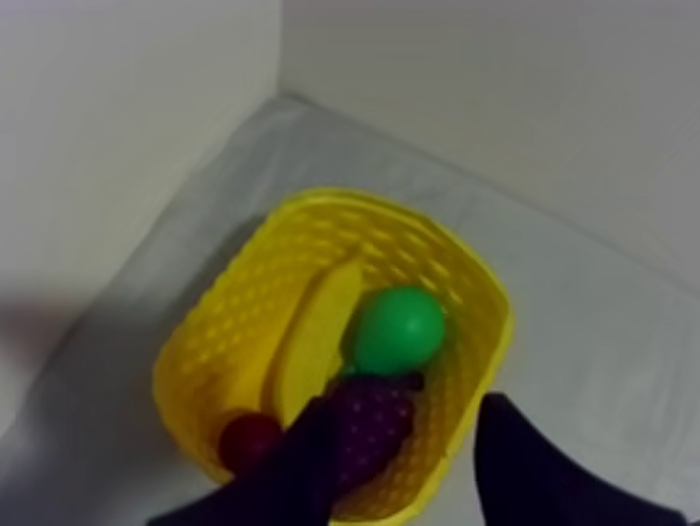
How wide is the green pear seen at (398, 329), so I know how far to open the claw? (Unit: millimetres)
Somewhere near 67 millimetres.
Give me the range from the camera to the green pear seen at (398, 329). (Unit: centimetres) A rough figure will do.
Around 40 centimetres.
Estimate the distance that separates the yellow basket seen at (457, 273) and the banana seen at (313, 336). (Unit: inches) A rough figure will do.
Just about 5 inches.
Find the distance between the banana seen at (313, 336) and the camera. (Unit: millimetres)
Somewhere near 418 millimetres.
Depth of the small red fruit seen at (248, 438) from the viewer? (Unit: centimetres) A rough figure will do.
It's about 33 centimetres away.
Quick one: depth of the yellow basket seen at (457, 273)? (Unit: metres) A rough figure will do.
Approximately 0.41 metres.
